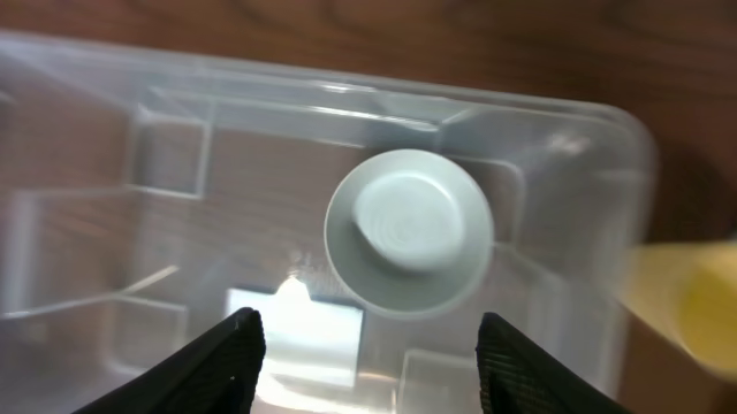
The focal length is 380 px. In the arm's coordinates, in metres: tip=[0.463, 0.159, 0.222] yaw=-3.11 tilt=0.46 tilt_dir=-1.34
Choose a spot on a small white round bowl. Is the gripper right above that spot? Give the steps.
Small white round bowl: pixel (408, 217)
Where the gripper would land: (391, 254)
Offset right in the picture ≈ 0.014 m
Offset up in the picture ≈ 0.031 m
Picture right, in the arm's axes = (cos(yaw), sin(yaw)) = (cos(-3.11), sin(-3.11)) = (-1.000, -0.032)
Picture up, in the arm's axes = (-sin(yaw), cos(yaw)) = (0.032, -1.000)
Move = offset right * picture right + offset up * picture up = 0.014 * (-1.000, -0.032) + 0.031 * (0.032, -1.000) = (-0.013, -0.031) m
Target = tip + move = (0.463, 0.159) + (-0.013, -0.031) = (0.450, 0.128) m
Distance to move = sqrt((-0.013)^2 + (-0.031)^2) = 0.034 m
Lined up (within 0.02 m)? 0.034 >= 0.02, so no
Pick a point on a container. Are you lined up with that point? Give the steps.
Container: pixel (180, 155)
Where the gripper would land: (391, 254)
Offset right in the picture ≈ -0.192 m
Offset up in the picture ≈ 0.086 m
Picture right, in the arm's axes = (cos(yaw), sin(yaw)) = (cos(-3.11), sin(-3.11)) = (-1.000, -0.032)
Picture up, in the arm's axes = (-sin(yaw), cos(yaw)) = (0.032, -1.000)
Move = offset right * picture right + offset up * picture up = -0.192 * (-1.000, -0.032) + 0.086 * (0.032, -1.000) = (0.195, -0.080) m
Target = tip + move = (0.463, 0.159) + (0.195, -0.080) = (0.658, 0.079) m
Distance to move = sqrt(0.195^2 + (-0.080)^2) = 0.211 m
Lined up (within 0.02 m)? 0.211 >= 0.02, so no
